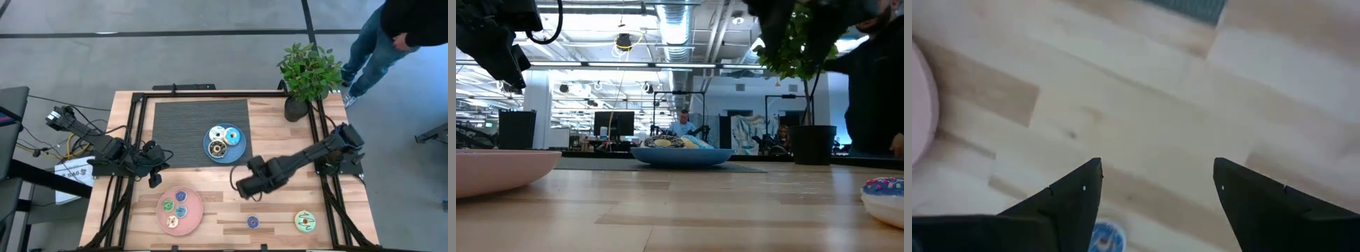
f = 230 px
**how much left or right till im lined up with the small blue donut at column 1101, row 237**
4.9 cm left

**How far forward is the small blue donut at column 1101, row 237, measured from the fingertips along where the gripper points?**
9.3 cm

